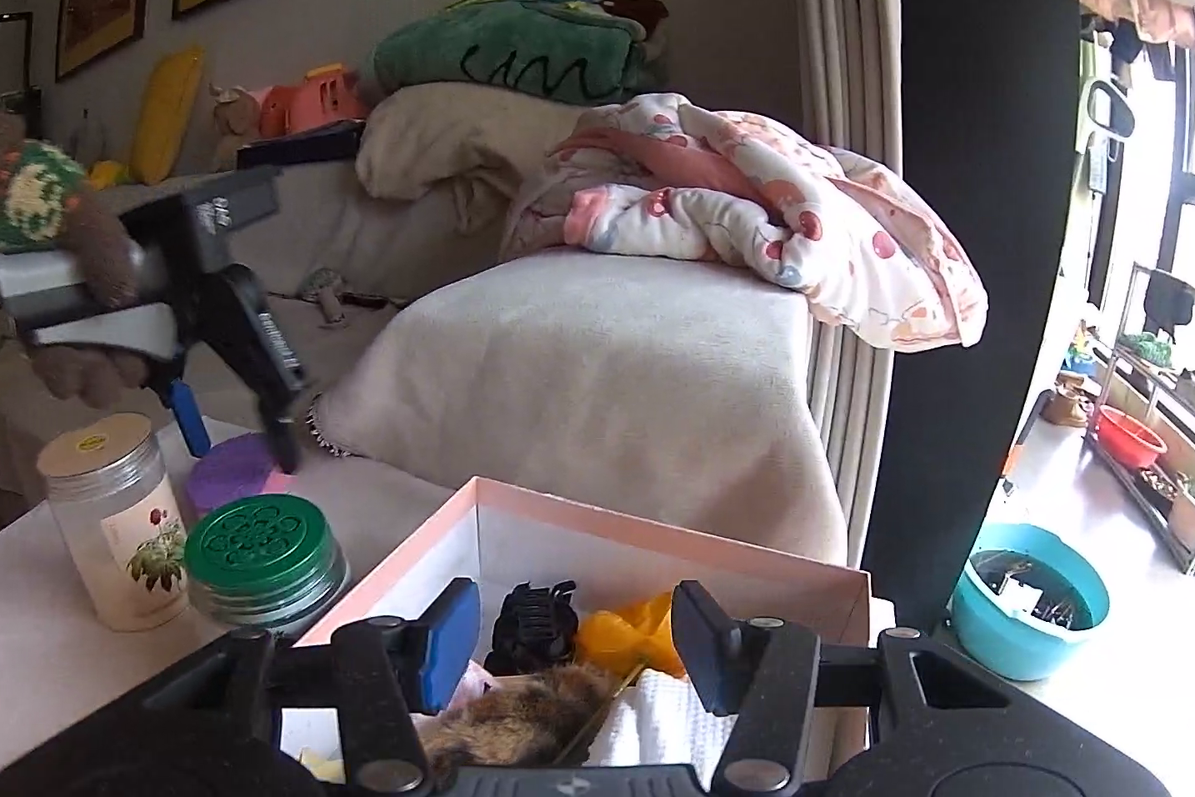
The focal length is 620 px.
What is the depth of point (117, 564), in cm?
25.1
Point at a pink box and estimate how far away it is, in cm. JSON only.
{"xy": [648, 534], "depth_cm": 27.8}
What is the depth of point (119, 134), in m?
1.442
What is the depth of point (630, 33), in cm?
80.5
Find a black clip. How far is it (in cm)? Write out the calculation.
Location: (536, 618)
Edge pixels: (493, 630), (577, 626)
Size in the image = sqrt((577 - 493)^2 + (630 - 626)^2) = 84 px
Actual size: about 3.9 cm
Distance from the camera = focal length * actual size / size in the image = 620 * 3.9 / 84 = 28.8 cm
